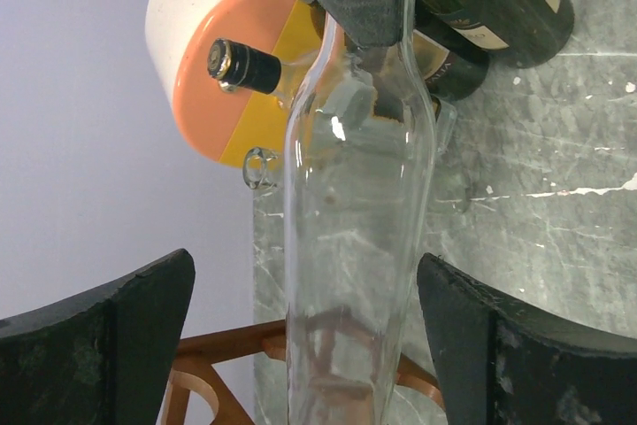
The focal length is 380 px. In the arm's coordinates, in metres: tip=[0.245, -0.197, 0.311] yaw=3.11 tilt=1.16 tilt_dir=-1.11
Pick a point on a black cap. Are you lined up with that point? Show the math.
Black cap: at (241, 66)
Going straight down, the gripper lands at: (551, 247)
Error right in the image: about -0.114 m
Error up in the image: about 0.126 m
Image right, in the arm's axes = (cos(yaw), sin(yaw)) = (cos(3.11), sin(3.11)) = (-1.000, 0.032)
Image up, in the arm's axes = (-sin(yaw), cos(yaw)) = (-0.032, -1.000)
Move = error right * image right + error up * image up = -0.114 * (-1.000, 0.032) + 0.126 * (-0.032, -1.000) = (0.110, -0.130) m
New position = tip + move = (0.245, -0.197) + (0.110, -0.130) = (0.355, -0.327) m
Distance to move = sqrt(0.110^2 + (-0.130)^2) = 0.170 m
Lined up (within 0.02 m)? 0.170 >= 0.02, so no
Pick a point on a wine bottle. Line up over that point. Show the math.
Wine bottle: at (452, 62)
Going straight down, the gripper lands at: (551, 247)
Error right in the image: about -0.060 m
Error up in the image: about 0.174 m
Image right, in the arm's axes = (cos(yaw), sin(yaw)) = (cos(3.11), sin(3.11)) = (-1.000, 0.032)
Image up, in the arm's axes = (-sin(yaw), cos(yaw)) = (-0.032, -1.000)
Move = error right * image right + error up * image up = -0.060 * (-1.000, 0.032) + 0.174 * (-0.032, -1.000) = (0.054, -0.176) m
New position = tip + move = (0.245, -0.197) + (0.054, -0.176) = (0.299, -0.373) m
Distance to move = sqrt(0.054^2 + (-0.176)^2) = 0.184 m
Lined up already (within 0.02 m)? 0.184 >= 0.02, so no
